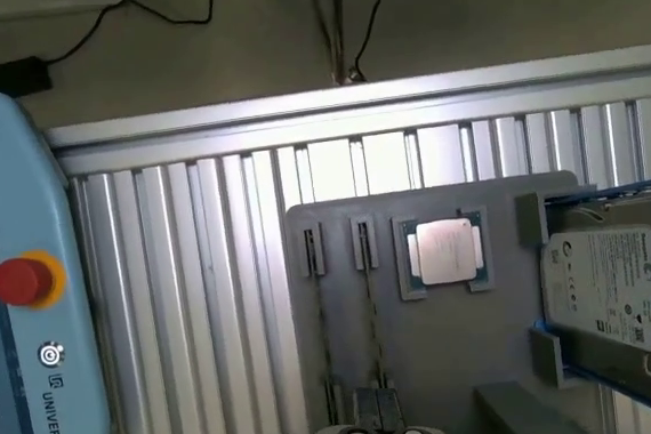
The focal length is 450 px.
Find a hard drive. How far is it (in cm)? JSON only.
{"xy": [623, 271], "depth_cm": 22.1}
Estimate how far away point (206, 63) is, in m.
1.128
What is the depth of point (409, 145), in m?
0.320
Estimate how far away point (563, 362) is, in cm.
29.5
